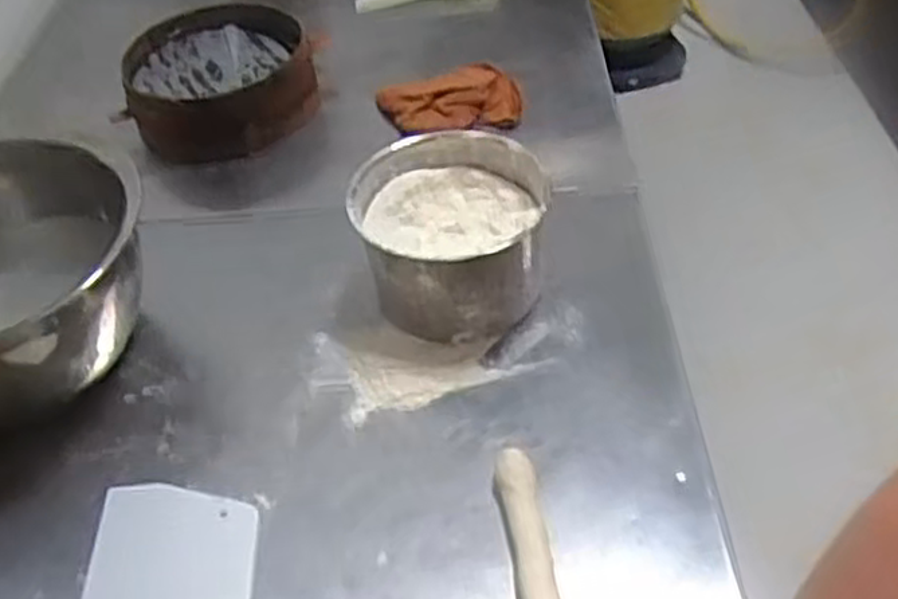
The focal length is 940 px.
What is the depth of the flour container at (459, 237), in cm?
87.1
